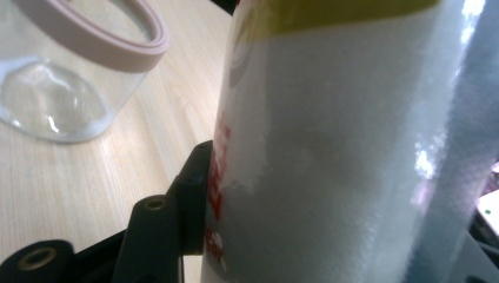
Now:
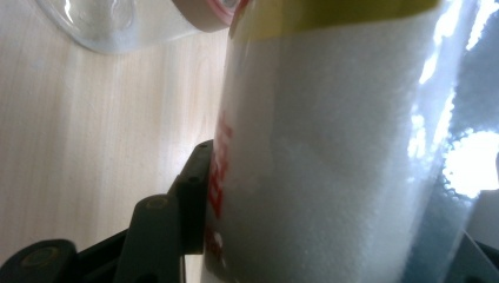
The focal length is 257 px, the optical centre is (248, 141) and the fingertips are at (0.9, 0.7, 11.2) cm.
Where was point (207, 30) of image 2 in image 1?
[151, 70]
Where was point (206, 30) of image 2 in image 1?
[150, 71]
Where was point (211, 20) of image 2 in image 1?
[147, 59]
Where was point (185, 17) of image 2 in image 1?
[122, 71]
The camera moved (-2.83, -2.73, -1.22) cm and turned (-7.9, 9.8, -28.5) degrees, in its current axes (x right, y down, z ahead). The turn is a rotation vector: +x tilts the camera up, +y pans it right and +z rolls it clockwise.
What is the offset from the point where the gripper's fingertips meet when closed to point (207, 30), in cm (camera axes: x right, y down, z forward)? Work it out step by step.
In image 1: (151, 70)
Lens distortion: small
Without the rotation = (151, 70) rotated by (7.9, -9.8, 28.5) degrees = (154, -31)
Shift in y = -31 − 30 = -61 px
Pixels from centre = -31 − 141 = -172 px
Depth = (focal length × move down − pixels from centre × move ahead) ÷ shift = (257 × (-2.73) − (-172) × (-1.22)) ÷ (-61) = (-701.61 − 209.84) ÷ (-61) = -911.45 ÷ (-61) = 14.9 cm
Right of the camera = (x − centre x) × depth ÷ focal length = (207 − 248) × 14.9 ÷ 257 = -2.4 cm
Down from the camera = (y − centre y) × depth ÷ focal length = (30 − 141) × 14.9 ÷ 257 = -6.4 cm
Offset = (right, down, depth) − fingertips = (-2.4, -6.4, 14.9) − (0.9, 0.7, 11.2) = (-3.3, -7.1, 3.7) cm
Between the fingers? no
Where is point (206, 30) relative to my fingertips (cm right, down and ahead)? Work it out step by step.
In image 1: (150, 71)
Lens distortion: small
Without the rotation = (150, 71) rotated by (7.9, -9.8, 28.5) degrees = (152, -31)
Shift in y = -31 − 30 = -61 px
Pixels from centre = -31 − 141 = -172 px
Depth = (focal length × move down − pixels from centre × move ahead) ÷ shift = (257 × (-2.73) − (-172) × (-1.22)) ÷ (-61) = (-701.61 − 209.84) ÷ (-61) = -911.45 ÷ (-61) = 14.9 cm
Right of the camera = (x − centre x) × depth ÷ focal length = (206 − 248) × 14.9 ÷ 257 = -2.4 cm
Down from the camera = (y − centre y) × depth ÷ focal length = (30 − 141) × 14.9 ÷ 257 = -6.4 cm
Offset = (right, down, depth) − fingertips = (-2.4, -6.4, 14.9) − (0.9, 0.7, 11.2) = (-3.3, -7.1, 3.7) cm
Between the fingers? no
